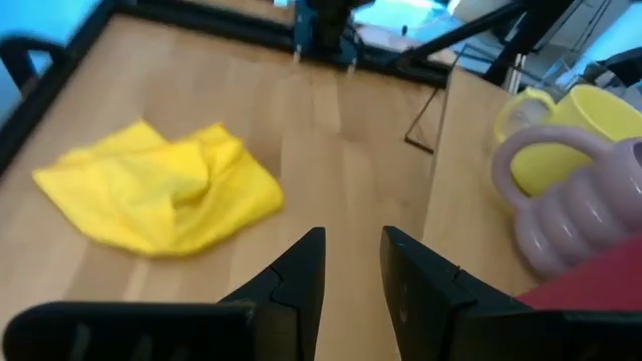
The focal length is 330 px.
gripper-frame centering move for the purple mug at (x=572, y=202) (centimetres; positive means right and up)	[+16.8, -3.6]
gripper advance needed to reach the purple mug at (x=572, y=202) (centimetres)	11.7
